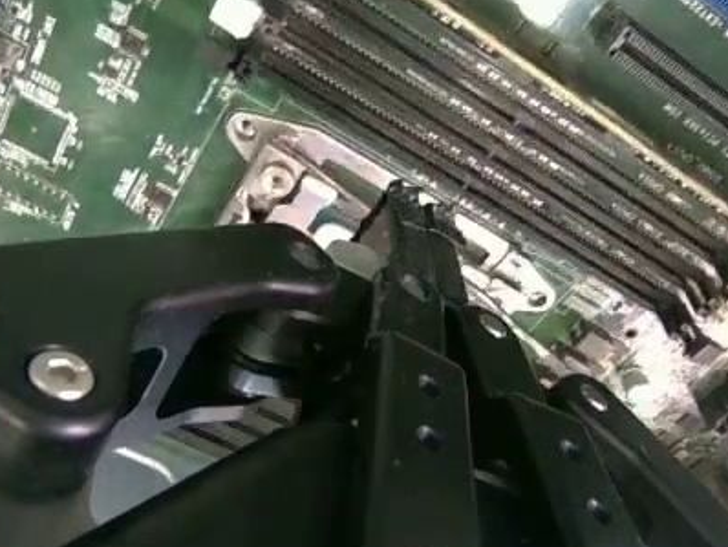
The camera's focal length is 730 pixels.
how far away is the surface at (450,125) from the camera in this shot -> 17.7 cm.
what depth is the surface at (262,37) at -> 16.0 cm.
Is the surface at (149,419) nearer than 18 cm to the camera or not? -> Yep.
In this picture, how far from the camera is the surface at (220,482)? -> 7.2 cm.
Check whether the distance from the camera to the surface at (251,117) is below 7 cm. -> Nope.
